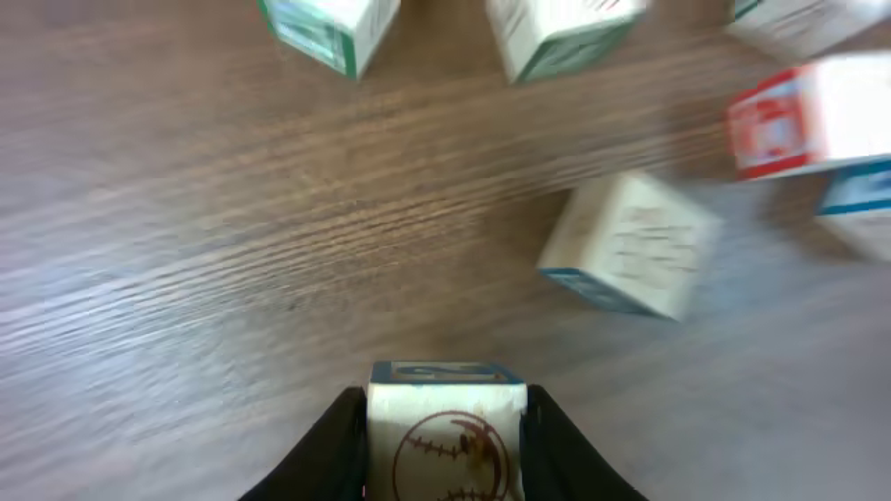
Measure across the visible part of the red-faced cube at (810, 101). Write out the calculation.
Actual size: about 2.8 cm
Edge pixels: (804, 66), (822, 163)
Size in pixels = sqrt((822 - 804)^2 + (163 - 66)^2) = 99 px
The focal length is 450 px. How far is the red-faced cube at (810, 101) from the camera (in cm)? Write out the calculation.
Depth = focal length * actual size / size in pixels = 450 * 2.8 / 99 = 12.7 cm
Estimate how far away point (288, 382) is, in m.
0.133
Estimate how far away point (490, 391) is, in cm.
8.0
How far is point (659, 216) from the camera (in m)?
0.118
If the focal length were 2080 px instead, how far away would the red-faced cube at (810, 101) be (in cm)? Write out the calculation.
Depth = focal length * actual size / size in pixels = 2080 * 2.8 / 99 = 58.8 cm
